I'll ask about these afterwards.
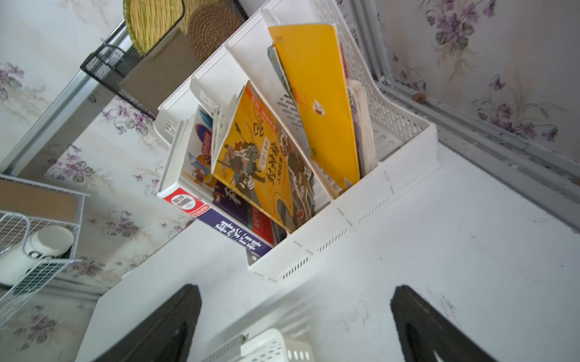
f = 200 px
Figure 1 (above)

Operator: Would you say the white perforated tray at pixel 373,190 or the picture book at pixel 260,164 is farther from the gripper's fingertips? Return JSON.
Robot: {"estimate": "white perforated tray"}
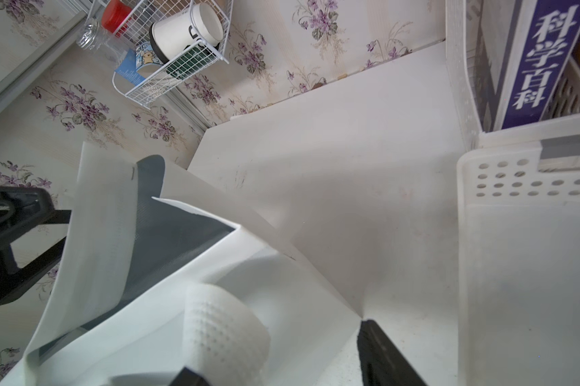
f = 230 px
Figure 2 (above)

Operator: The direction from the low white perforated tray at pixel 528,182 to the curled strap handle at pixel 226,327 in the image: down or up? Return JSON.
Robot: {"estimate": "down"}
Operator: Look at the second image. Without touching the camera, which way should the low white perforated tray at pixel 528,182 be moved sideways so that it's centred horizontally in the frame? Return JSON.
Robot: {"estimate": "left"}
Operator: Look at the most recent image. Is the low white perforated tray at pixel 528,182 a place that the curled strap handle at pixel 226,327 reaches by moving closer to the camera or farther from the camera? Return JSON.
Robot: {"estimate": "farther"}
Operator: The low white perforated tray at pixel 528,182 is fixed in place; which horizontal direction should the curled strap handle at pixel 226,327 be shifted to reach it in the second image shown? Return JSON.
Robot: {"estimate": "right"}
